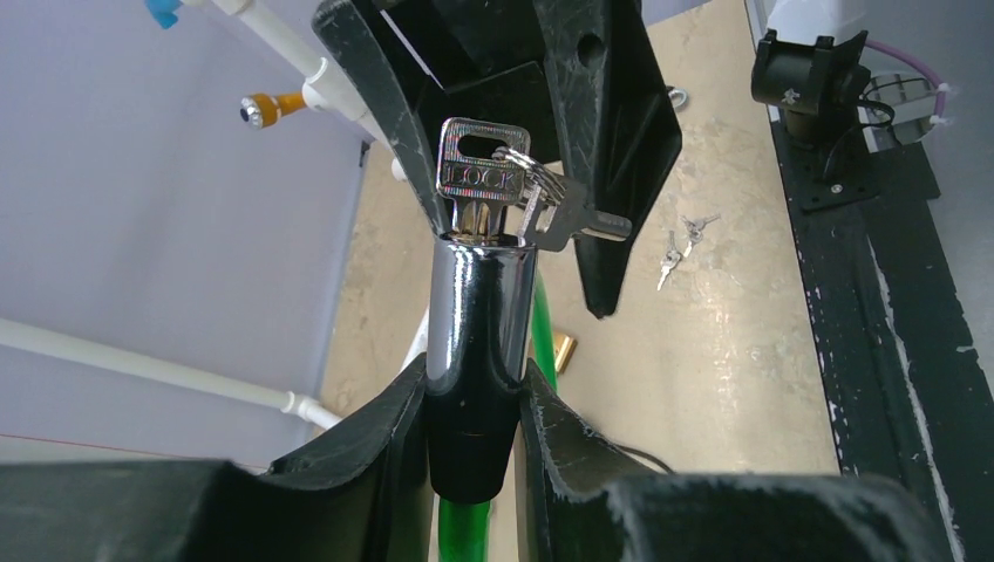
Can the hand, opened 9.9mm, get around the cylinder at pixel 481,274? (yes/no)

No.

